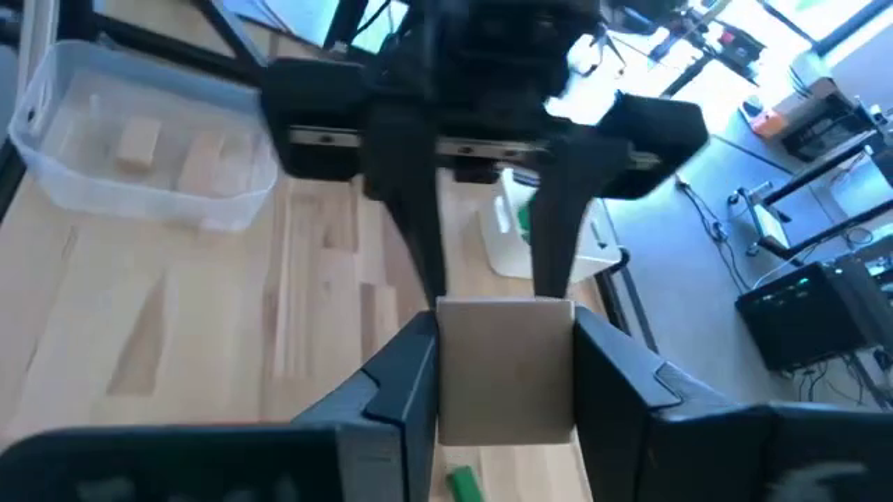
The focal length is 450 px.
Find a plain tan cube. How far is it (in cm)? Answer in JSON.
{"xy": [507, 335], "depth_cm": 9.5}
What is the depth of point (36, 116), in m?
0.426
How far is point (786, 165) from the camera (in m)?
4.825
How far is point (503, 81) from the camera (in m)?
0.188
